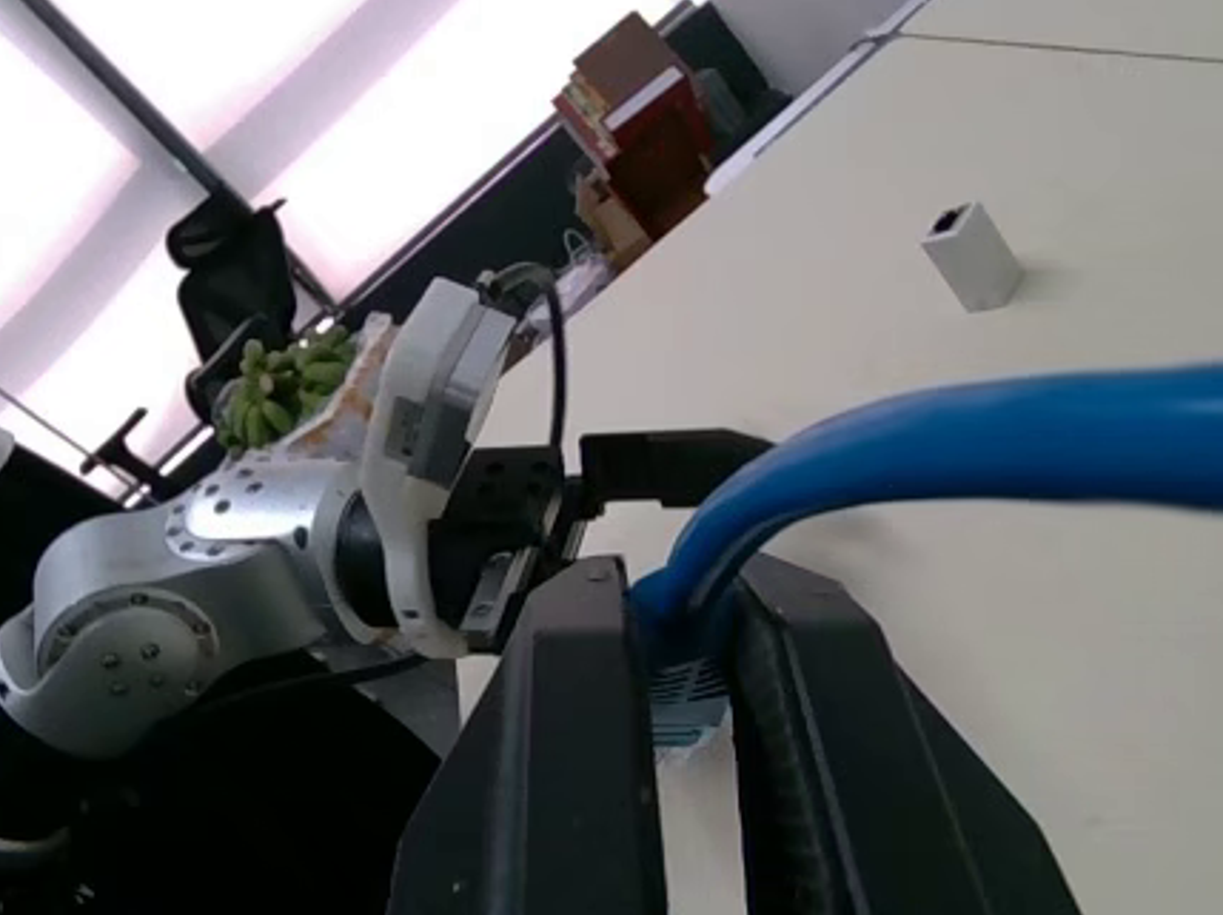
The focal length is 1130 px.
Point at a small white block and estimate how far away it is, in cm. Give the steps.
Position in the image: (967, 252)
Endpoints: (943, 278), (1003, 239)
Apparent span = √((1003 − 943)² + (278 − 239)²) = 72 px
Real span ≈ 2.6 cm
Distance from the camera = focal length × real span ÷ apparent span = 1130 × 2.6 ÷ 72 = 40.8 cm
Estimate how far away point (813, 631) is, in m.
0.078
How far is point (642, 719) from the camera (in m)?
0.070
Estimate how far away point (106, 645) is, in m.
0.335
